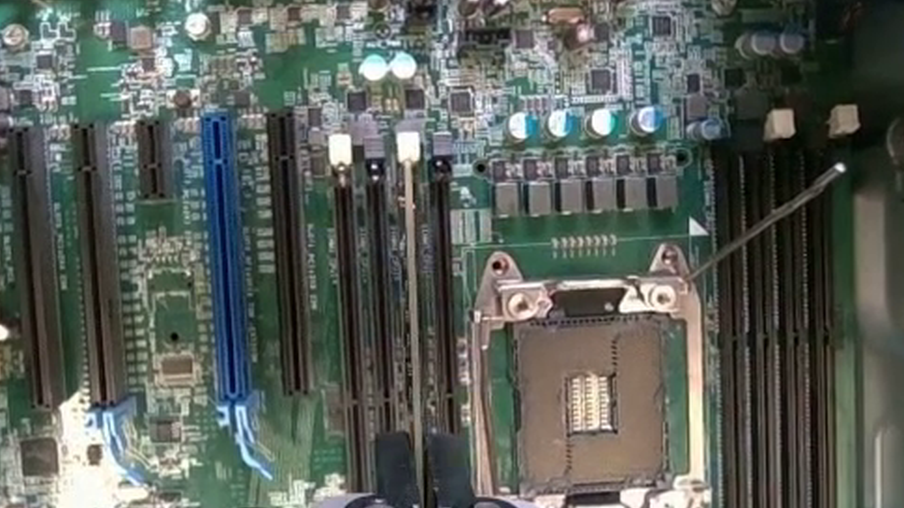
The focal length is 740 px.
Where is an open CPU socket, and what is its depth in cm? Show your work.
Position in the image: (585, 393)
Edge pixels: (472, 393), (702, 386)
Apparent size = sqrt((702 - 472)^2 + (393 - 386)^2) = 230 px
Actual size ≈ 7.8 cm
Depth = focal length * actual size / apparent size = 740 * 7.8 / 230 = 25.1 cm
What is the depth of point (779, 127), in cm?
22.3
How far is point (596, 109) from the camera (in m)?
0.24
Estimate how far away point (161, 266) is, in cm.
24.2
